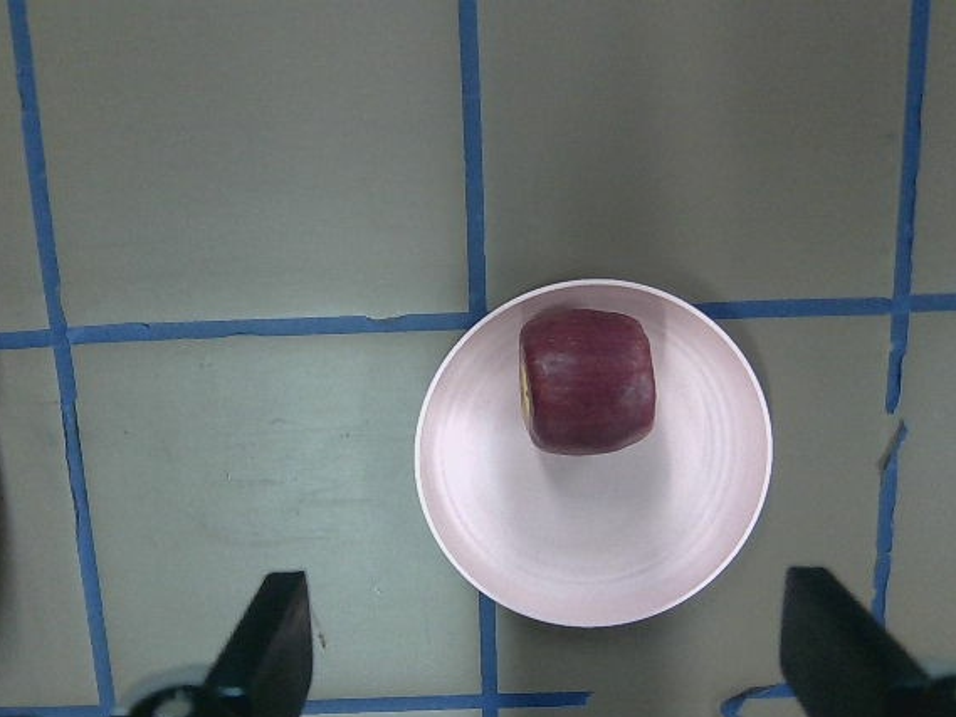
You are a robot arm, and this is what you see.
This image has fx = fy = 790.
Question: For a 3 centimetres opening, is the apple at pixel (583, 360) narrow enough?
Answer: No.

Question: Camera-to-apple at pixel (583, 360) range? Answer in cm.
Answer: 38.3 centimetres.

